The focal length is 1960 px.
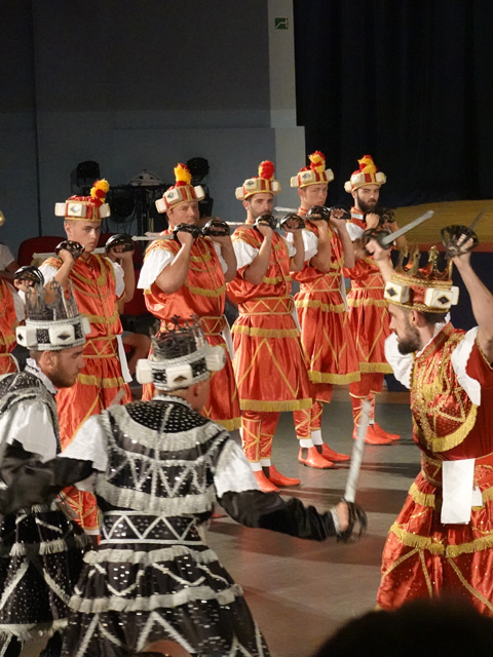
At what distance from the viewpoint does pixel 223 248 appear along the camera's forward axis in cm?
971

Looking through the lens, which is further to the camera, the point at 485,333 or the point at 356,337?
the point at 356,337

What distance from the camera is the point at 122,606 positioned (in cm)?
430

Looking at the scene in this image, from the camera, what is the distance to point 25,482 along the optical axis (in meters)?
4.50

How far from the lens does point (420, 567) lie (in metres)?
5.76

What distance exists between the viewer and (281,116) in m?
18.6

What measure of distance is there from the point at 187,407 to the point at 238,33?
14.2 meters

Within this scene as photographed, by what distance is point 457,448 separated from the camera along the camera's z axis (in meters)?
5.69

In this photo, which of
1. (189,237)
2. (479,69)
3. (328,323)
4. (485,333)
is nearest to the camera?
(485,333)

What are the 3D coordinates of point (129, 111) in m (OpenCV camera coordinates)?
(-1.14, -2.13, 19.16)

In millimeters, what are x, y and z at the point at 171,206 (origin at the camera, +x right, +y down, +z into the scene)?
(-368, -593, 9533)

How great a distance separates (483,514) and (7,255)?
658 cm

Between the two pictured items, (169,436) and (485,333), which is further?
(485,333)

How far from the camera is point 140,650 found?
4276 millimetres

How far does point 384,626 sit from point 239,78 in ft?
55.9

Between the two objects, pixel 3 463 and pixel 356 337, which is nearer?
pixel 3 463

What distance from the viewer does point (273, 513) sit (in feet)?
14.4

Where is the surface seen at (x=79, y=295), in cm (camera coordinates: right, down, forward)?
(-74, -15, 869)

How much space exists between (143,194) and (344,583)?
10986mm

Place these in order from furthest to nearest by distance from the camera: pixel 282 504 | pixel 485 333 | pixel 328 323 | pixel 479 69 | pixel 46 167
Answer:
pixel 479 69 → pixel 46 167 → pixel 328 323 → pixel 485 333 → pixel 282 504

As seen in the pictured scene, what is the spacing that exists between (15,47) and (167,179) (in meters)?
1.93

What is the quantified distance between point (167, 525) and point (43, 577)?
0.81 m

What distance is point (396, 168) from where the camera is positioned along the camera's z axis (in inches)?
898
